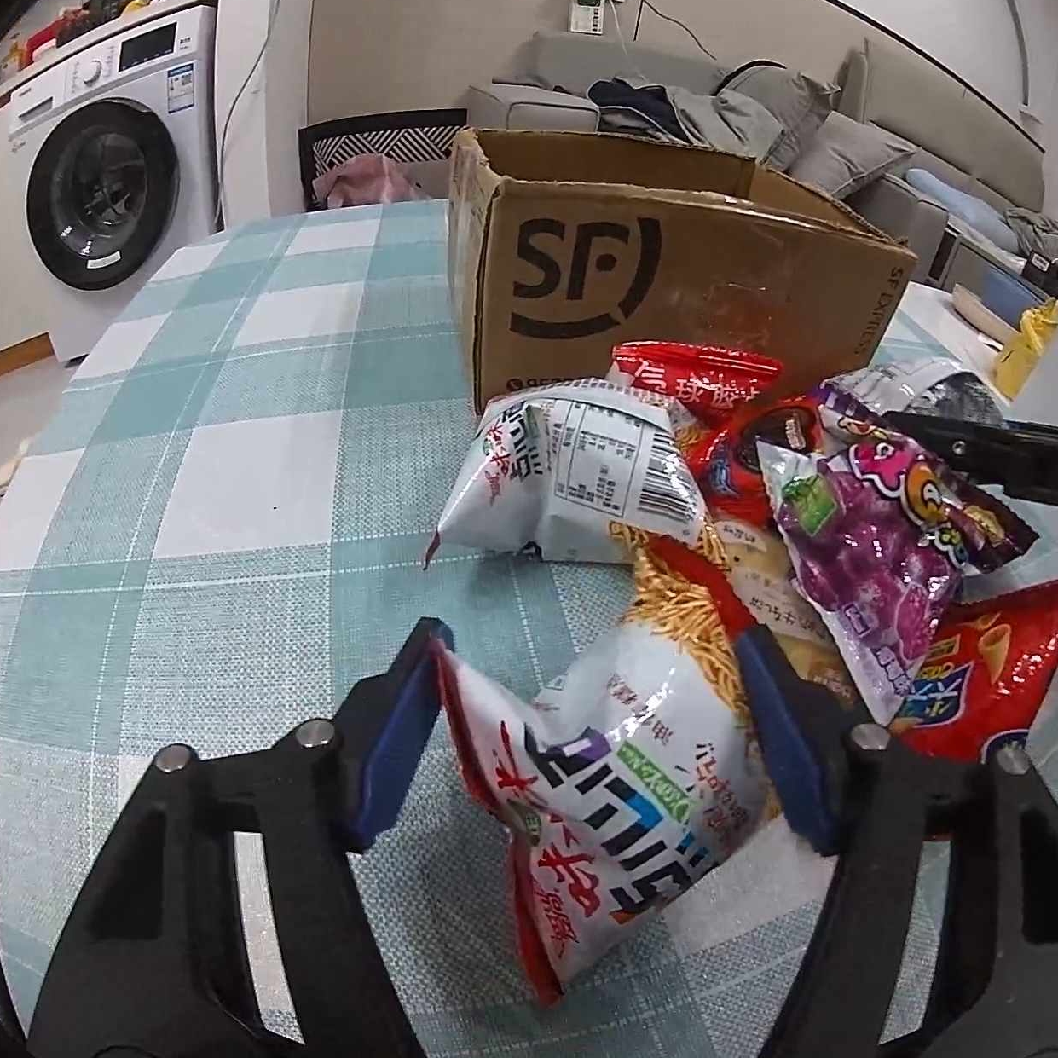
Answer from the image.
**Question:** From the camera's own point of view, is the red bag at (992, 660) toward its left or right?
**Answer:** Right

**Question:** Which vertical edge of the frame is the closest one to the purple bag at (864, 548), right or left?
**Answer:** Right

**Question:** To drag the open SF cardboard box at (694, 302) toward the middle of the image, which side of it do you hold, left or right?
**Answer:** Left

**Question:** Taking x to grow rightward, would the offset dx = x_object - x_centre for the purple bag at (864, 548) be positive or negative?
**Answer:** Positive

